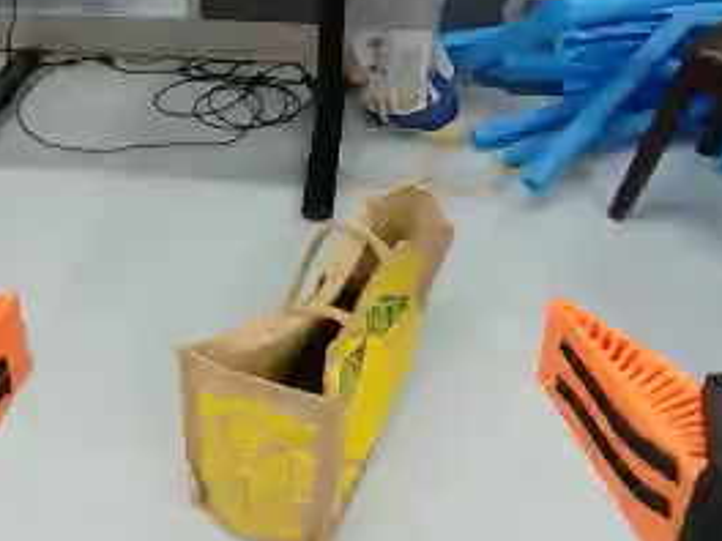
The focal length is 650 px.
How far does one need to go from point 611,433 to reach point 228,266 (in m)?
1.193

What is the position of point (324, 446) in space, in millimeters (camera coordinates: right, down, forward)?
(-47, 203, 800)

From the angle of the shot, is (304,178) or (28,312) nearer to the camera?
(28,312)

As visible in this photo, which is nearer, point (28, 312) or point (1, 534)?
point (1, 534)

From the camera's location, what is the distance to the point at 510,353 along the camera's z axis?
4.077ft

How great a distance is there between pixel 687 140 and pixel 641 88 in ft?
0.723

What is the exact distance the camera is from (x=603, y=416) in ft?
0.528

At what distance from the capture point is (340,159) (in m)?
1.554

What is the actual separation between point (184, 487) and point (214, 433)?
23.4cm

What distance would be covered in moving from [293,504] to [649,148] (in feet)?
3.155

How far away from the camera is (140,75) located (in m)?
1.731

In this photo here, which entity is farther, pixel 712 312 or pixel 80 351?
pixel 712 312

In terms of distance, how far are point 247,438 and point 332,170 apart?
0.765 m

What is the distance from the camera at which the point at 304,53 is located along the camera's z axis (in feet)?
5.849

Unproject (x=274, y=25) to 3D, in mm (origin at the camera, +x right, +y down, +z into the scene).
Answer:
(-238, -678, 1725)

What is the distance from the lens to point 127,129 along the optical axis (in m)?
1.571

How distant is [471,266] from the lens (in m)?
1.367

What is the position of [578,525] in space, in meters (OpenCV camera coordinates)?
(0.310, 0.366, 1.057)

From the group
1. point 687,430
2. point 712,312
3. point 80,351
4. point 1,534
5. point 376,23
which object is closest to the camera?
point 687,430

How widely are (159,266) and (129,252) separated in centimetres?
7.7

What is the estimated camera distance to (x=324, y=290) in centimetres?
91.8

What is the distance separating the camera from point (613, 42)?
1.517 meters

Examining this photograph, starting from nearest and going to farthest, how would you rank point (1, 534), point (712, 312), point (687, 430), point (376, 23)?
point (687, 430), point (1, 534), point (712, 312), point (376, 23)
